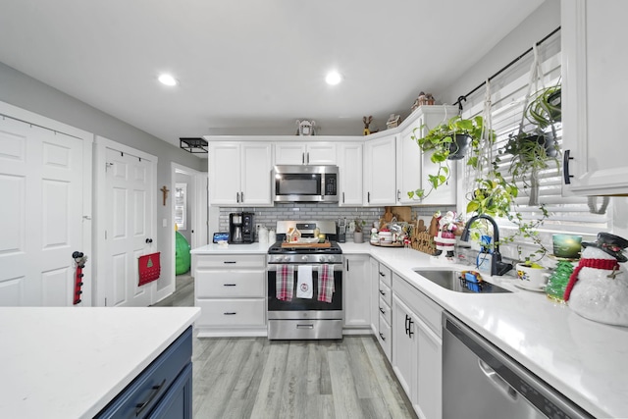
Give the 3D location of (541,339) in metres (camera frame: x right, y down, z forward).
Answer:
(0.75, 0.43, 0.82)

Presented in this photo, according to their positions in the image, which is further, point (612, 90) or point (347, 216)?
point (347, 216)

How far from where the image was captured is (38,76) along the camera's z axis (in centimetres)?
208

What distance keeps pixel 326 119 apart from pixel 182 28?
1802mm

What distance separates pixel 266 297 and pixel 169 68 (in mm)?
2257

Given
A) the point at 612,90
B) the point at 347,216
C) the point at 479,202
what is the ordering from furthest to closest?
the point at 347,216, the point at 479,202, the point at 612,90

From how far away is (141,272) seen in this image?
332cm

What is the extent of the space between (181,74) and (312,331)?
8.69ft

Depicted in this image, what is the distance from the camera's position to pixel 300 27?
1546mm

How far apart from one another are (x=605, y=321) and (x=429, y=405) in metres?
0.92

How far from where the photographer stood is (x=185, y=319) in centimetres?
97

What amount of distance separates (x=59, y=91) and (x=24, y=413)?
118 inches

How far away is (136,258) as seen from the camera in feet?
10.8

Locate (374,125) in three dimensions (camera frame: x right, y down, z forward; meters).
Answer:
(0.79, -1.11, 3.25)

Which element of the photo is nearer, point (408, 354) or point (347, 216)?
point (408, 354)

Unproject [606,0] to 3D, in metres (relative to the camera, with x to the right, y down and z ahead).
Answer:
(0.92, -0.66, 0.78)

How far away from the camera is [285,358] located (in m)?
2.26

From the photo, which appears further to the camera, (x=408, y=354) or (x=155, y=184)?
(x=155, y=184)

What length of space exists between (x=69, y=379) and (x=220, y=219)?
288 centimetres

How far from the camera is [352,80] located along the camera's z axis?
7.11 ft

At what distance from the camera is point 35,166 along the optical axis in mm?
2113

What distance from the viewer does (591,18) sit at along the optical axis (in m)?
0.82

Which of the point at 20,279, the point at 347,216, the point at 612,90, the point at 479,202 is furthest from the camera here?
the point at 347,216
